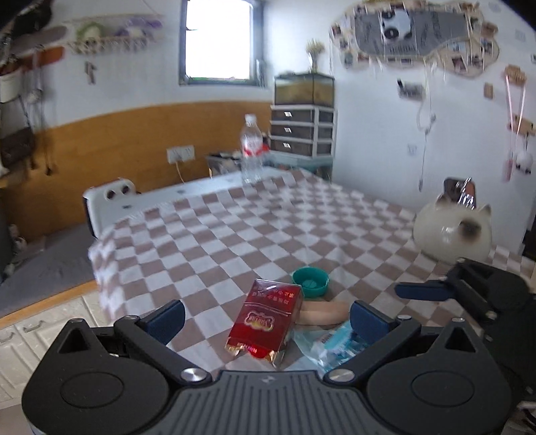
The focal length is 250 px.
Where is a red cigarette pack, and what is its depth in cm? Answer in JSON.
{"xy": [264, 324], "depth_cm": 22.5}
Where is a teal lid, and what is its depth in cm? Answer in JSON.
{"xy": [309, 281], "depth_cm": 33.1}
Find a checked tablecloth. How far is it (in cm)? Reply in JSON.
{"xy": [234, 234], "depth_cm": 46.2}
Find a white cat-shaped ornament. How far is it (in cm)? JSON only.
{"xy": [452, 230], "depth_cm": 34.6}
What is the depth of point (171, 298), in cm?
30.3
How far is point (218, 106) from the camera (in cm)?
133.5
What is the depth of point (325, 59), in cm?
109.8
